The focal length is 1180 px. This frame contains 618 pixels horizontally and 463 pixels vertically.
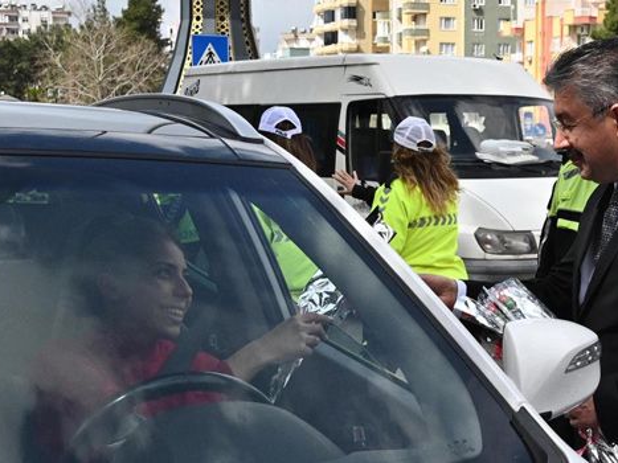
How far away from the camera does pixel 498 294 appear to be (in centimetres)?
292

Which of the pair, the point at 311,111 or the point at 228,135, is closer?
the point at 228,135

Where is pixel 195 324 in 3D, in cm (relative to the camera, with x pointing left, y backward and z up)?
(20, -213, -17)

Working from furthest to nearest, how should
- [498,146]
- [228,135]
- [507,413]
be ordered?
[498,146], [228,135], [507,413]

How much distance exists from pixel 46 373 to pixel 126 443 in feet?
0.61

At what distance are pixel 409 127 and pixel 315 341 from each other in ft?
12.6

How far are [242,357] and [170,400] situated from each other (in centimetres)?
18

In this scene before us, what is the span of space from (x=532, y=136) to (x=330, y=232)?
27.7 feet

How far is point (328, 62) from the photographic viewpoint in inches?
422

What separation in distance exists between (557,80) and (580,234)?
16.9 inches

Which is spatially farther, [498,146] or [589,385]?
[498,146]

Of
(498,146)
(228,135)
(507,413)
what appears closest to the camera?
(507,413)

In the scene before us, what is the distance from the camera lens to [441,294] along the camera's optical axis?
10.7 ft

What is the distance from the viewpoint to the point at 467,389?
2.08 meters

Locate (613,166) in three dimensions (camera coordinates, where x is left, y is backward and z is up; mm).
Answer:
(-683, -2639, 147)

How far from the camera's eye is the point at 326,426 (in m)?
2.01

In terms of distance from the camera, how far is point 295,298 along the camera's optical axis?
2.49 m

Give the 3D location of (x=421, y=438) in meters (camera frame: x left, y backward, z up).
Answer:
(-0.19, -2.01, -0.35)

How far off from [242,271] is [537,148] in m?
8.11

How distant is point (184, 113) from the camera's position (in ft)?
8.98

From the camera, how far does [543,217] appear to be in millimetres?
9226

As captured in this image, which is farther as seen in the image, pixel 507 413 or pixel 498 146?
pixel 498 146

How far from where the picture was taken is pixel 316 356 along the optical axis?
7.19ft
